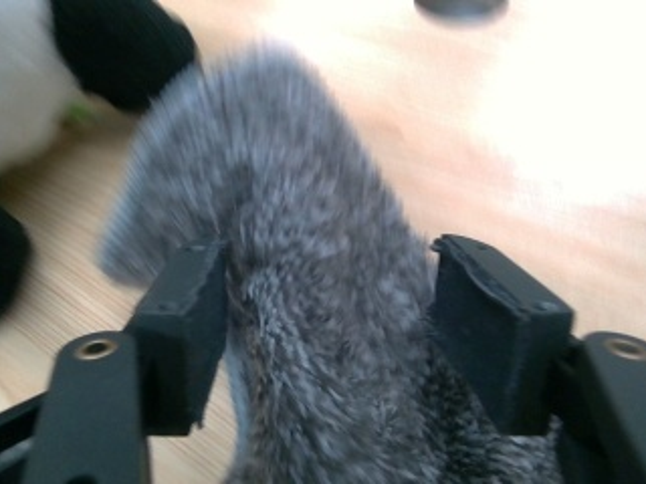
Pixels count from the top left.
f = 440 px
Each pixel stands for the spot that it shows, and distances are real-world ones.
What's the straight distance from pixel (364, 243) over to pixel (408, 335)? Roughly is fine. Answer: The straight-line distance between pixel (364, 243) and pixel (408, 335) is 3 cm.
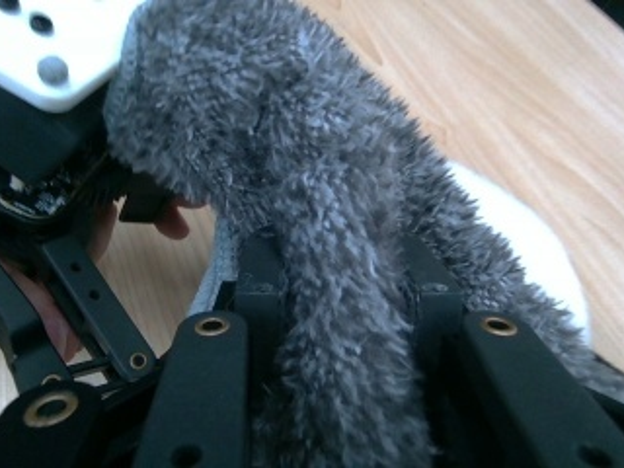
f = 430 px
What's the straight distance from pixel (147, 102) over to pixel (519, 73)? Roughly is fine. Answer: The straight-line distance between pixel (147, 102) and pixel (519, 73) is 31 cm.
